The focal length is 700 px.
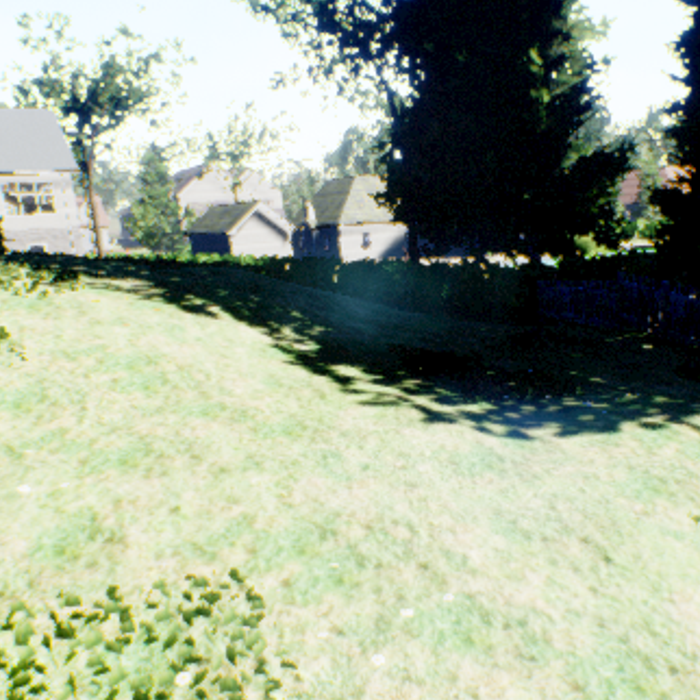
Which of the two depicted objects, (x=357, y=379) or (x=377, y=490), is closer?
(x=377, y=490)

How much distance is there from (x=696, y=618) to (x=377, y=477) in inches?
104

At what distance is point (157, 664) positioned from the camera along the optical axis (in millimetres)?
3583

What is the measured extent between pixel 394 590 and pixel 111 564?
1.79 m

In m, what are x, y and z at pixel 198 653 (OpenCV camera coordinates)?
(-0.76, 1.57, 3.67)

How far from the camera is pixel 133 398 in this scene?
7.32 meters

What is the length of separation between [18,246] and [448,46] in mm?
29115

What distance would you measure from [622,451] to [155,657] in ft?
14.9

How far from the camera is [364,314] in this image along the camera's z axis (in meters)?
13.2

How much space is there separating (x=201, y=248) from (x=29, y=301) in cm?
5633

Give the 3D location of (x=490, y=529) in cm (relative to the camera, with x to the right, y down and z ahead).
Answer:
(103, 130, 489)

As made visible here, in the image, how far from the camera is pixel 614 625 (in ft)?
12.7

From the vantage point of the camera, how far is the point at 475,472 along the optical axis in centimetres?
588

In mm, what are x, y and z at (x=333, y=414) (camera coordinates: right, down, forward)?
(-133, 684, 7361)

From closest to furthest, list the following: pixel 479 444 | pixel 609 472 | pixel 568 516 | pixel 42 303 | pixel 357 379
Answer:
pixel 568 516 → pixel 609 472 → pixel 479 444 → pixel 357 379 → pixel 42 303

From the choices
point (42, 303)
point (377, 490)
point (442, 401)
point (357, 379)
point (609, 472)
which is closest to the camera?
point (377, 490)

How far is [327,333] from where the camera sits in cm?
1088

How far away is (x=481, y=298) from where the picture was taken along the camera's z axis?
27.1 metres

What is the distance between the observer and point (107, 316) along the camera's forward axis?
9.30 meters

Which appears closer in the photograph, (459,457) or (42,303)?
(459,457)

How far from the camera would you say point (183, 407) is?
7.23 metres

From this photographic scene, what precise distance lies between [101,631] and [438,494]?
8.63 feet
